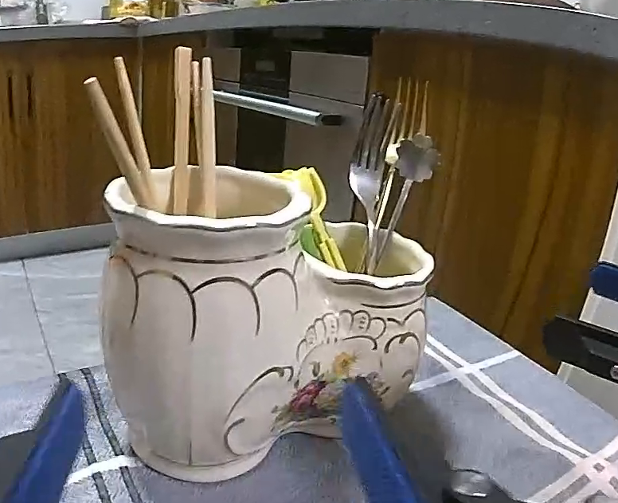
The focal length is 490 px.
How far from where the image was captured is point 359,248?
0.285 metres

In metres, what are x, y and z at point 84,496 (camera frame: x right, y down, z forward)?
(-0.098, 0.113, 0.186)

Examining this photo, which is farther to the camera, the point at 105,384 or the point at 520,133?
the point at 520,133

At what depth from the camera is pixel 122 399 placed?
0.635 feet

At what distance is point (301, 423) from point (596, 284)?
0.588 feet

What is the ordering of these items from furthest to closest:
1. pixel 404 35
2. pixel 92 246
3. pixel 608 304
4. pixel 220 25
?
pixel 92 246
pixel 220 25
pixel 404 35
pixel 608 304

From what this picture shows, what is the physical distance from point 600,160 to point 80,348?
1129 mm

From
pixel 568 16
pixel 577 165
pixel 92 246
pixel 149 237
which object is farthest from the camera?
pixel 92 246

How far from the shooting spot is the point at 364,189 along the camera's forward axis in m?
0.287

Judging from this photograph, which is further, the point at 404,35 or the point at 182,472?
the point at 404,35

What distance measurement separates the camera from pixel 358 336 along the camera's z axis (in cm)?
22.5

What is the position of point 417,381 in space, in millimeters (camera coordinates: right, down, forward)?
(75, 85, 315)

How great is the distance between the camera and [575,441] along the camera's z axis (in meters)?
0.269

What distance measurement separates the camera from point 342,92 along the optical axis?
0.747 metres

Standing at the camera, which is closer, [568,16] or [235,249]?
[235,249]

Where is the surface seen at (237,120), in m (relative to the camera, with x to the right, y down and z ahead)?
(-0.147, -0.282, 1.024)

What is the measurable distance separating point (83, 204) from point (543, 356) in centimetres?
146.7

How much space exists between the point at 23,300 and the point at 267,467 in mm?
1281

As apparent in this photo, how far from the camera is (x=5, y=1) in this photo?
1465mm

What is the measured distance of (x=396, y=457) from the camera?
8.9 centimetres

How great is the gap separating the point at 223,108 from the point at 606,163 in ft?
2.746

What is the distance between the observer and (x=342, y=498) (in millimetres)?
217

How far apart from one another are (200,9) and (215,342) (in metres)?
1.732
